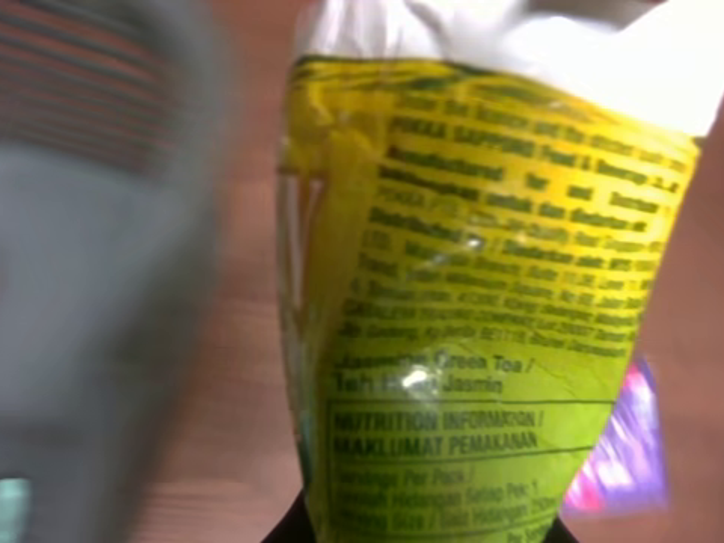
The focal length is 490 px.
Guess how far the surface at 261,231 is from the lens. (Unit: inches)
~19.2 inches
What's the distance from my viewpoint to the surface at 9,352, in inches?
~16.7 inches
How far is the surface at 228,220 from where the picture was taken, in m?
~0.487 metres
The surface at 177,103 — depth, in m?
~0.500 metres
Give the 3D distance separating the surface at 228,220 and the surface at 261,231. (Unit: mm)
~33 millimetres
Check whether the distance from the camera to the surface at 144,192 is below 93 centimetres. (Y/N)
Y
